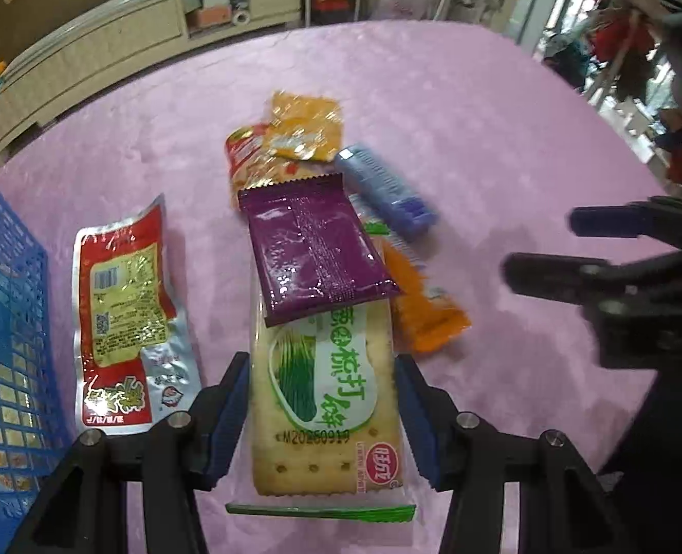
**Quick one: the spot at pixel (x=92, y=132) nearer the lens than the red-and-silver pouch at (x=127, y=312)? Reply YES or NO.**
NO

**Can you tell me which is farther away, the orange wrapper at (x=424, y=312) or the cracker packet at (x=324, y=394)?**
the orange wrapper

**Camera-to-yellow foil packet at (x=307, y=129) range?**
8.8 inches

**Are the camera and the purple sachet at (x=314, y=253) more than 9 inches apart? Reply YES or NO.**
NO

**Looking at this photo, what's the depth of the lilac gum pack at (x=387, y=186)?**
7.6 inches

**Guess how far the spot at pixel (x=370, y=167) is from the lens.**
7.9 inches

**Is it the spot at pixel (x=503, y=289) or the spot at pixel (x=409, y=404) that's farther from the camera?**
the spot at pixel (x=503, y=289)

